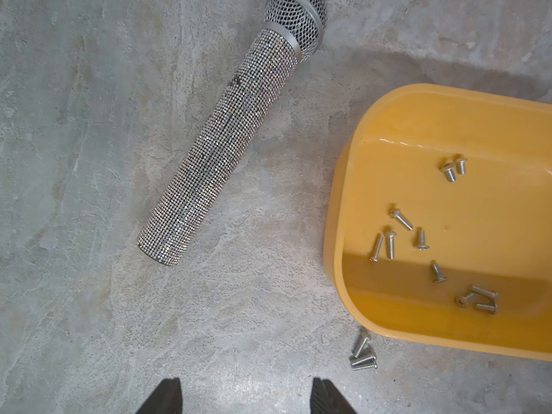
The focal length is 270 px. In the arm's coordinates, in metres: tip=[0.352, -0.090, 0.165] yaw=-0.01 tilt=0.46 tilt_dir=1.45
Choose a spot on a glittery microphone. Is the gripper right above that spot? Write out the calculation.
Glittery microphone: at (227, 147)
Going straight down, the gripper lands at: (240, 287)
Offset right in the image ~ -0.010 m
Offset up in the image ~ 0.108 m
Image right, in the arm's axes = (cos(yaw), sin(yaw)) = (cos(-0.01), sin(-0.01)) = (1.000, -0.010)
Image up, in the arm's axes = (-sin(yaw), cos(yaw)) = (0.010, 1.000)
Move = offset right * image right + offset up * image up = -0.010 * (1.000, -0.010) + 0.108 * (0.010, 1.000) = (-0.009, 0.108) m
New position = tip + move = (0.352, -0.090) + (-0.009, 0.108) = (0.343, 0.018) m
Length of the move = sqrt((-0.009)**2 + 0.108**2) = 0.108 m
Lined up (within 0.02 m)? 0.108 >= 0.02, so no
